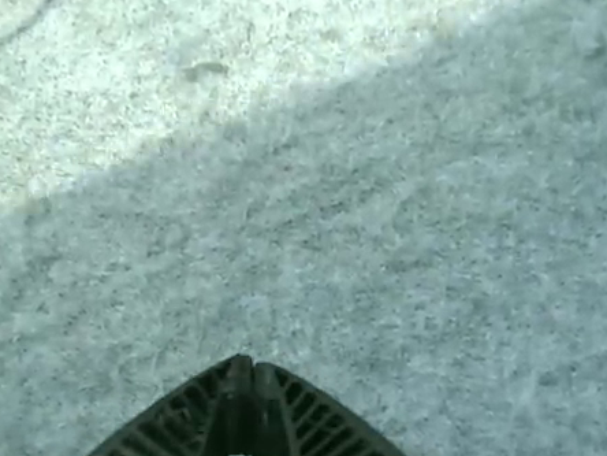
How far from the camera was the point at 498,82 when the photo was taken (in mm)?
171

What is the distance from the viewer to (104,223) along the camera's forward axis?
6.92 inches

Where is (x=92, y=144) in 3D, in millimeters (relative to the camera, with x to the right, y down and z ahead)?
(-62, -24, 182)

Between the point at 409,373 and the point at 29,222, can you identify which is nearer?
the point at 409,373

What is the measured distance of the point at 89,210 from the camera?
0.582 feet

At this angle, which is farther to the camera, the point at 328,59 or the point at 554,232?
the point at 328,59

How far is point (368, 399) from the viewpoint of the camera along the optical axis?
0.155m

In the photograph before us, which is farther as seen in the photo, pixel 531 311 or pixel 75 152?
pixel 75 152

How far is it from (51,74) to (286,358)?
11.3 centimetres

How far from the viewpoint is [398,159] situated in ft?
0.555

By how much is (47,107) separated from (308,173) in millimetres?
83

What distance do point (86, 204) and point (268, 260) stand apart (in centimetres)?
5.6

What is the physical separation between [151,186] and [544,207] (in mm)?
107

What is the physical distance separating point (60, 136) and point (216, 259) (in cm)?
6.2

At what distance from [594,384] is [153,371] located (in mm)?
111

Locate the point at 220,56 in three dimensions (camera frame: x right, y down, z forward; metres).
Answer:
(-0.024, -0.050, 0.184)

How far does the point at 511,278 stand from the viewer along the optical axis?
0.516 ft

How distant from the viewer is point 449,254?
0.161 m

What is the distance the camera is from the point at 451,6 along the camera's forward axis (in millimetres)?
178

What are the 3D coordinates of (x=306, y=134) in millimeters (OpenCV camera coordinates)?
(1, -26, 174)

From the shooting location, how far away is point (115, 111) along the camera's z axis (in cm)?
18.4
